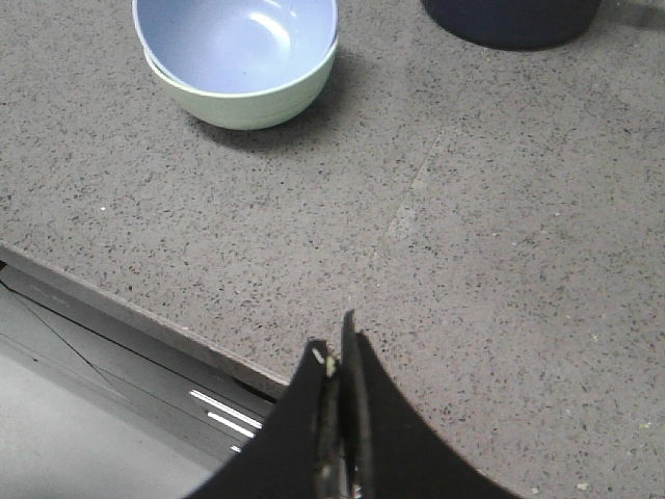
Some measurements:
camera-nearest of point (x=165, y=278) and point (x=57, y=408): Point (x=165, y=278)
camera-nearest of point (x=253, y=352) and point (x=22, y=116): Point (x=253, y=352)
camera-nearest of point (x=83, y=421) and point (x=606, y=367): Point (x=606, y=367)
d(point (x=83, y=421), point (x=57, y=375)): 0.133m
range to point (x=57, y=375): 1.170m
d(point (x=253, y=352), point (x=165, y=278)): 0.075m
